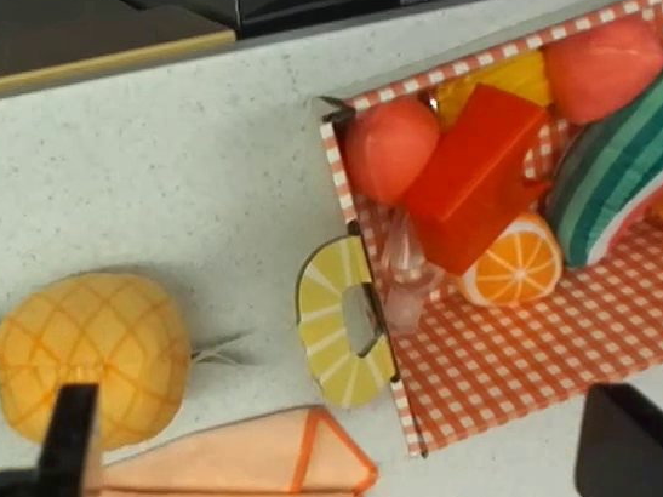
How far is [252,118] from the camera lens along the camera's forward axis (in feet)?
1.482

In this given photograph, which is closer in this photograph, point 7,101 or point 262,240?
point 7,101

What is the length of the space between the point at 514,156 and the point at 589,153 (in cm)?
7.6

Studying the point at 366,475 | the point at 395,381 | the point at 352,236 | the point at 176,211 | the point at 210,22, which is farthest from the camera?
the point at 366,475

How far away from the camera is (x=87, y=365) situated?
38.3cm

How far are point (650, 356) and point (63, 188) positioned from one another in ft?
0.978

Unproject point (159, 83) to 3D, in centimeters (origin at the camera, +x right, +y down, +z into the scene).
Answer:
(-8.3, -8.0, 42.8)

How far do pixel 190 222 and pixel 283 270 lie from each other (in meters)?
0.060

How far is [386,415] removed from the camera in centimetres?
54.6

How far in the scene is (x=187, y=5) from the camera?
58.4cm

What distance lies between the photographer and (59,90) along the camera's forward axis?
0.412 metres

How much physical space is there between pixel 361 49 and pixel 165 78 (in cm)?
10.0

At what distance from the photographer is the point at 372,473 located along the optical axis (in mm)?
548

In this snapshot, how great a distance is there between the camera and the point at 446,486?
0.581 meters

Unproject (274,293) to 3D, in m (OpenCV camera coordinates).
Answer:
(-0.031, 0.025, 0.490)

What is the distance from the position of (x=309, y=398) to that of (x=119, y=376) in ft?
0.532

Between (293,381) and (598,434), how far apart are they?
14.15 inches

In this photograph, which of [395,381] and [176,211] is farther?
[176,211]

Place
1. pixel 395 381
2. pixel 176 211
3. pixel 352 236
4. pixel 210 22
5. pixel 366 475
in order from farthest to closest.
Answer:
pixel 366 475
pixel 210 22
pixel 176 211
pixel 395 381
pixel 352 236

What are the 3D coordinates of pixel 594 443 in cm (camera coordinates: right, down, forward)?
(4.5, 3.4, 16.4)

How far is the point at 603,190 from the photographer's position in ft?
1.580

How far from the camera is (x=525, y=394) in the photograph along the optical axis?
456mm

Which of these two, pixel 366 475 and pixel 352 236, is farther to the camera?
pixel 366 475
